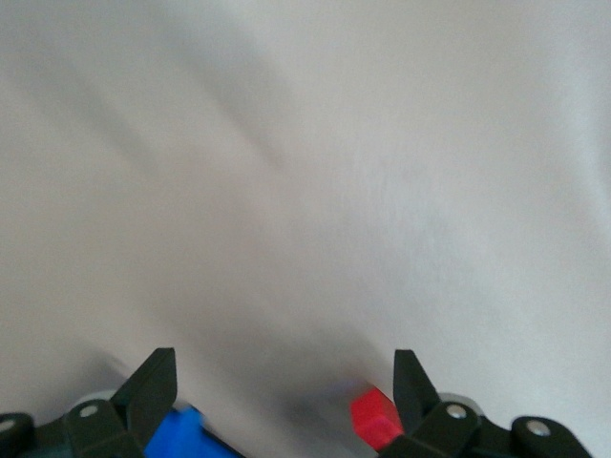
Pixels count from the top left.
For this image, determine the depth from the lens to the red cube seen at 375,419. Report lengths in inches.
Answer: 13.5 in
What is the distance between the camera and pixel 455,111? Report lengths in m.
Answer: 0.268 m
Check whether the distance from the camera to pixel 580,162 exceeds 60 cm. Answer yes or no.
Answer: no
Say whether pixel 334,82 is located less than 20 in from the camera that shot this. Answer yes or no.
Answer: yes
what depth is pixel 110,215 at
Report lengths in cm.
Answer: 29.1 cm
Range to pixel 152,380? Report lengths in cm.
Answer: 12.9 cm
